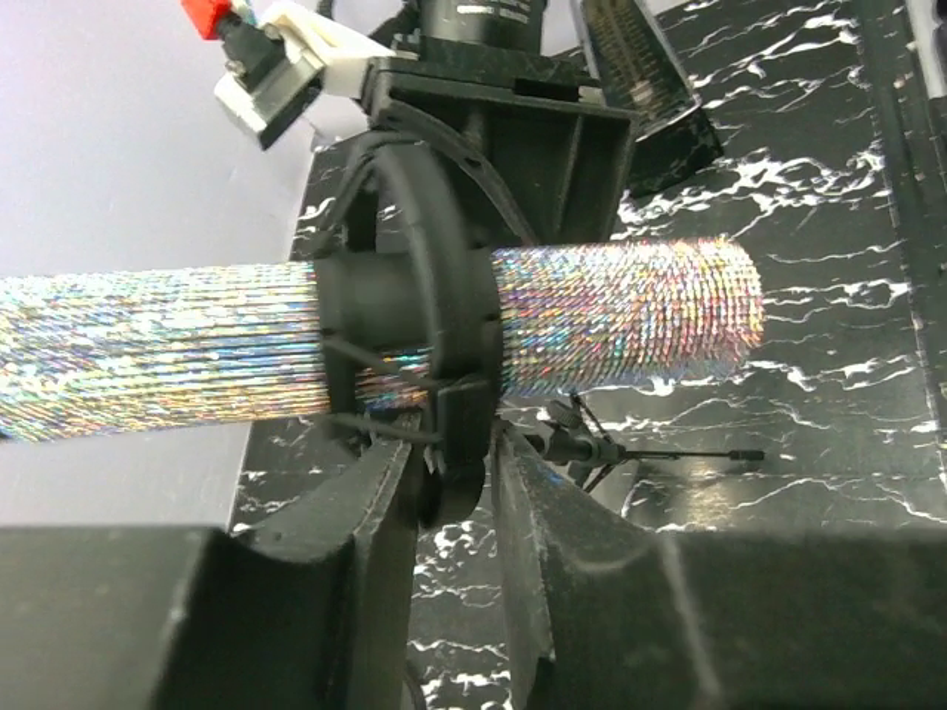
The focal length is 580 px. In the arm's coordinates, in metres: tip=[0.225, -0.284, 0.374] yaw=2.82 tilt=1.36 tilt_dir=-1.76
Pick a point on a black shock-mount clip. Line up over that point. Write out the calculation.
Black shock-mount clip: pixel (429, 299)
Spot straight below the gripper: (455, 430)
Offset right in the picture ~ 0.020 m, ignoring height (the point only appears left of the landing spot because of the viewpoint)
Offset up in the picture ~ 0.011 m
Picture right, in the arm's axes = (cos(yaw), sin(yaw)) = (cos(2.82), sin(2.82)) = (-0.949, 0.316)
Picture up, in the arm's axes = (-sin(yaw), cos(yaw)) = (-0.316, -0.949)
Move = offset right * picture right + offset up * picture up = 0.020 * (-0.949, 0.316) + 0.011 * (-0.316, -0.949) = (-0.022, -0.004) m
New position = tip + move = (0.225, -0.284) + (-0.022, -0.004) = (0.203, -0.288) m
Distance to move = sqrt((-0.022)**2 + (-0.004)**2) = 0.022 m
Lined up already (within 0.02 m)? 0.022 >= 0.02, so no
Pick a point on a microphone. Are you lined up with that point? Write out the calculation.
Microphone: pixel (107, 354)
Spot straight below the gripper: (455, 430)
Offset right in the picture ~ -0.040 m
Offset up in the picture ~ 0.003 m
Picture right, in the arm's axes = (cos(yaw), sin(yaw)) = (cos(2.82), sin(2.82)) = (-0.949, 0.316)
Picture up, in the arm's axes = (-sin(yaw), cos(yaw)) = (-0.316, -0.949)
Move = offset right * picture right + offset up * picture up = -0.040 * (-0.949, 0.316) + 0.003 * (-0.316, -0.949) = (0.037, -0.015) m
New position = tip + move = (0.225, -0.284) + (0.037, -0.015) = (0.262, -0.299) m
Distance to move = sqrt(0.037**2 + (-0.015)**2) = 0.040 m
Lined up (within 0.02 m)? 0.040 >= 0.02, so no
